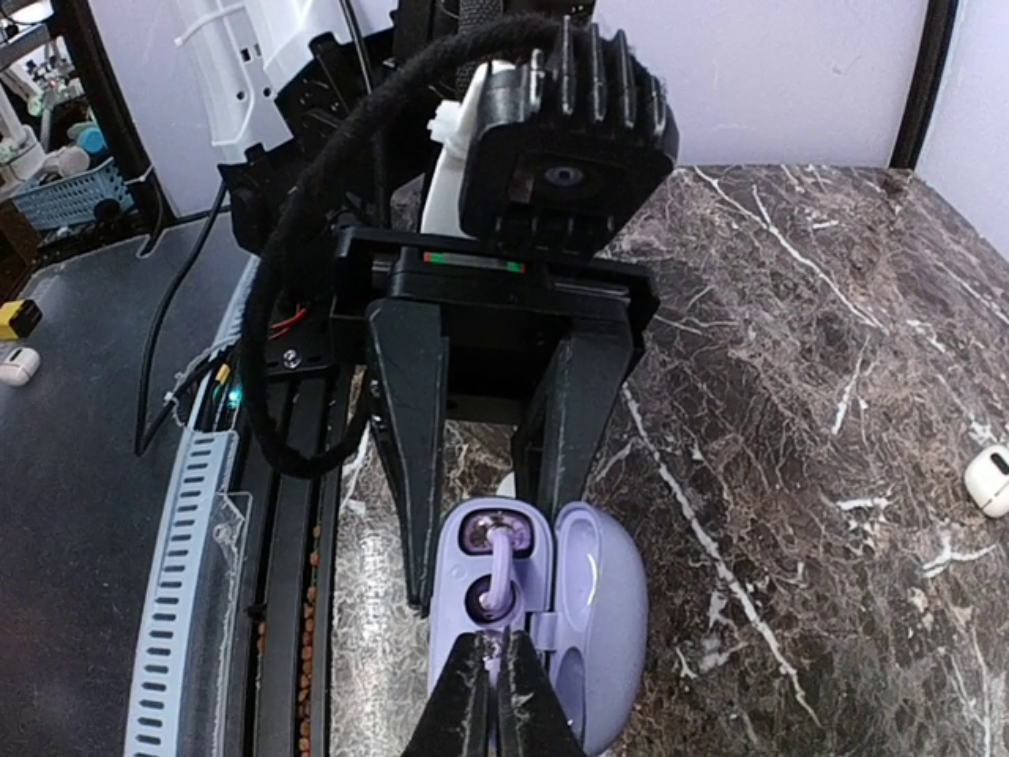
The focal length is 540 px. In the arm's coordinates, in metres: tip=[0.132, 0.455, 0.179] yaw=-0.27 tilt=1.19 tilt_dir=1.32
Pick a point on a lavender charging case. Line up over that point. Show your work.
Lavender charging case: pixel (584, 619)
Going straight down, the gripper lands at: (516, 731)
Offset right in the image: about 0.018 m
Offset up in the image: about 0.008 m
Image right, in the arm's axes = (cos(yaw), sin(yaw)) = (cos(-0.27), sin(-0.27)) = (0.964, -0.267)
Image up, in the arm's axes = (-sin(yaw), cos(yaw)) = (0.267, 0.964)
Move = offset right * image right + offset up * image up = 0.018 * (0.964, -0.267) + 0.008 * (0.267, 0.964) = (0.019, 0.003) m
Target = tip + move = (0.132, 0.455) + (0.019, 0.003) = (0.151, 0.458) m
Distance to move = sqrt(0.019^2 + 0.003^2) = 0.019 m
Lined up to begin with (within 0.02 m)? 0.019 < 0.02, so yes
